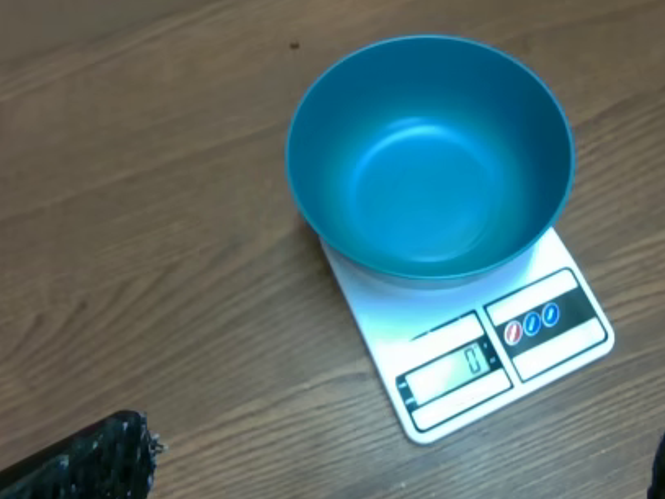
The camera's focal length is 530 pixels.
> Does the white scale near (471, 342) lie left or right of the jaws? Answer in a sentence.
Relative to the end effector, the white scale falls on the right.
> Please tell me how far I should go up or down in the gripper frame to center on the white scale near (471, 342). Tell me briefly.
Go 13.1 cm down.
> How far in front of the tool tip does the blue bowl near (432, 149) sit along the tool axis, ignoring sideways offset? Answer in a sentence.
The fingertips would come level with the blue bowl after a forward move of 30.3 cm.
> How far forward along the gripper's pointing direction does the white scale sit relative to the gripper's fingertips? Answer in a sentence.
Depth-wise, along the approach, the white scale lies in front of the fingers by 21.4 cm.
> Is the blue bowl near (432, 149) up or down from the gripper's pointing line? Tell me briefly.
It's down in the gripper's frame.
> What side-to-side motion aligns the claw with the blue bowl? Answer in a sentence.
The off-center distance of the blue bowl from the gripper centerline is 1.5 cm to the right.
